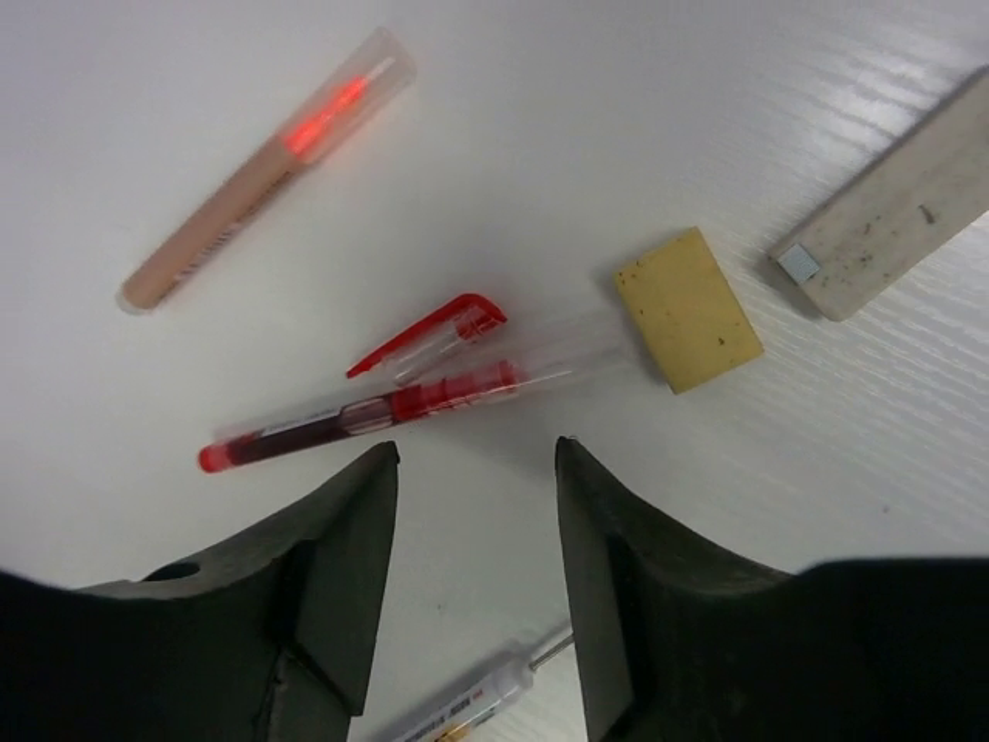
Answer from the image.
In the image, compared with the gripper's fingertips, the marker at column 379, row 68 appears higher.
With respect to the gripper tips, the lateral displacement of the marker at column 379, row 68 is 0.024 m to the left.
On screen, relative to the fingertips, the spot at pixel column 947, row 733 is lower.
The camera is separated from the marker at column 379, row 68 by 0.153 m.
